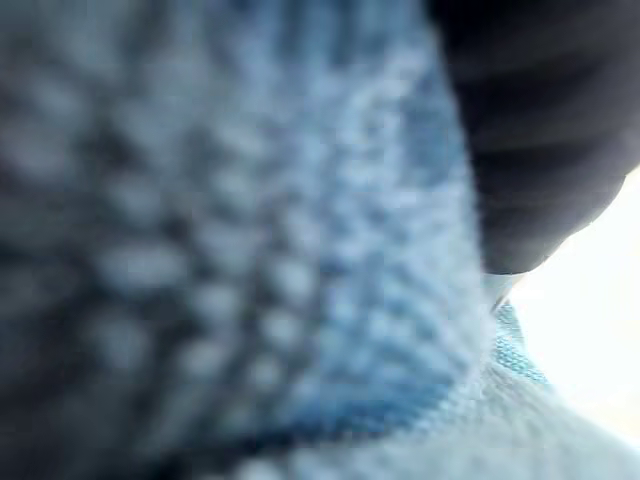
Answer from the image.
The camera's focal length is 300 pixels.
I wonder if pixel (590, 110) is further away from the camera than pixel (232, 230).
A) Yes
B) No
A) Yes

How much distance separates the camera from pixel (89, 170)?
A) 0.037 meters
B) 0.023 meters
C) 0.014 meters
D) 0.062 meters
A) 0.037 meters

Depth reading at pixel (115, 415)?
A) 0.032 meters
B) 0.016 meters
A) 0.032 meters

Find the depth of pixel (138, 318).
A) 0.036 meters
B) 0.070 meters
A) 0.036 meters

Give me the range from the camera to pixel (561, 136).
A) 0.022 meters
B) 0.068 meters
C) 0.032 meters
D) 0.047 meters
B) 0.068 meters

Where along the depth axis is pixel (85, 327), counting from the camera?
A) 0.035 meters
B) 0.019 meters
A) 0.035 meters

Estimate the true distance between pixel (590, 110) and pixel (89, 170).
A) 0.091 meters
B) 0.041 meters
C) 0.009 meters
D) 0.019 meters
A) 0.091 meters

